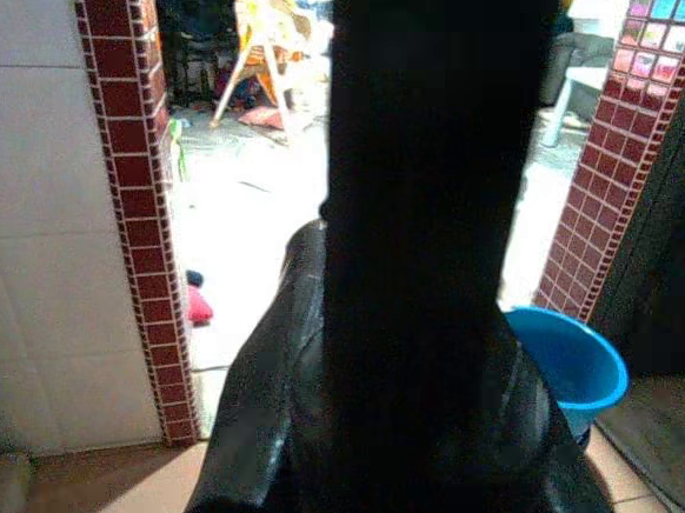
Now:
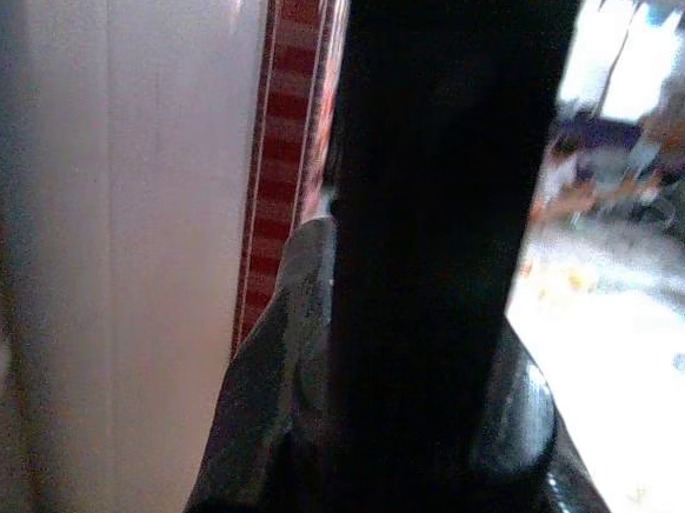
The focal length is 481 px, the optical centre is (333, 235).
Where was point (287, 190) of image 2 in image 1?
[126, 62]
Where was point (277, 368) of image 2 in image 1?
on the gripper
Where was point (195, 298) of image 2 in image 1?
[68, 191]
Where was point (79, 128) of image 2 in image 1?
out of view
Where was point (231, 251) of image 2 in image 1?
[88, 135]
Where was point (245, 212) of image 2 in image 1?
[91, 93]
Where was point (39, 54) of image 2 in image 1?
out of view
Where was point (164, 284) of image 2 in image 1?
[30, 185]
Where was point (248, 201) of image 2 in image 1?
[91, 81]
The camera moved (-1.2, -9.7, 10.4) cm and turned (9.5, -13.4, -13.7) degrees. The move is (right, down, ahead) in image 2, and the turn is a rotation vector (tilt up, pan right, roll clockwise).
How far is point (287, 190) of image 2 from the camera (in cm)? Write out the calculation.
Same point in image 1: (126, 62)
Lens distortion: small
With the camera's turn undone = (126, 62) rotated by (-9.5, 13.4, 13.7) degrees = (287, 128)
Disparity in y = 128 − 190 = -62 px
Pixels from centre = 128 − 235 = -107 px
Depth = (focal length × move down − pixels from centre × move ahead) ÷ disparity = (481 × (-9.7) − (-107) × 10.4) ÷ (-62) = (-4665.7 − (-1112.8)) ÷ (-62) = -3552.9 ÷ (-62) = 57.3 cm
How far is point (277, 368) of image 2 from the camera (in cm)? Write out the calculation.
Same point in image 1: it moves with the camera, so can't triangulate
Depth by eye ≈ 6.3 cm
